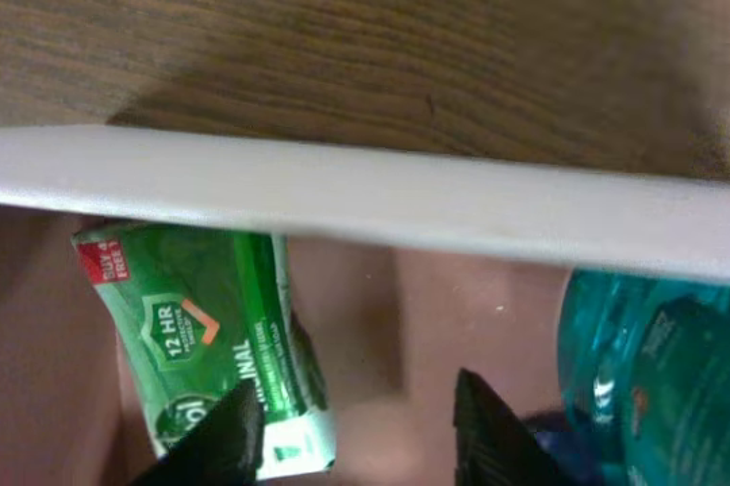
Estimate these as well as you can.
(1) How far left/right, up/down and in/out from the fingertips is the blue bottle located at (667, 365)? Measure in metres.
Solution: right 0.068 meters; up 0.011 meters; back 0.001 meters
